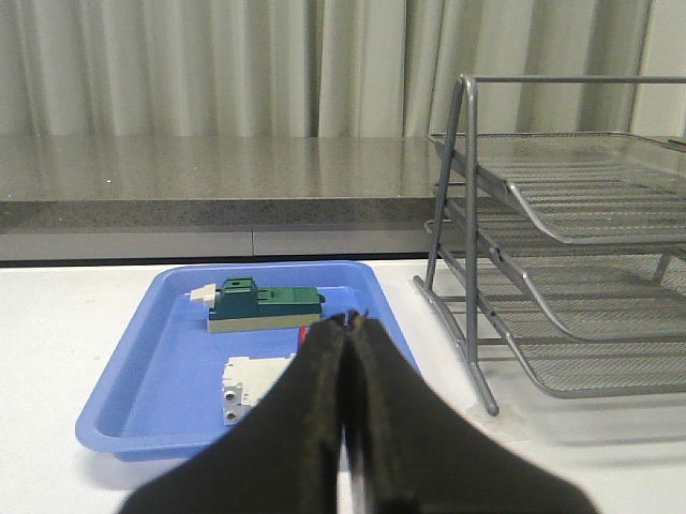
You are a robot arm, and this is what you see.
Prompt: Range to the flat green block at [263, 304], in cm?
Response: Around 55.6 cm.

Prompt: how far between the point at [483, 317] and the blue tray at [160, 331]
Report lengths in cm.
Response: Around 34.6 cm.

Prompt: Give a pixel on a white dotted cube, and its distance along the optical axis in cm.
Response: [248, 388], 40.5 cm

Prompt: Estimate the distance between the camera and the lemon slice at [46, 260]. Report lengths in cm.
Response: Not in this picture.

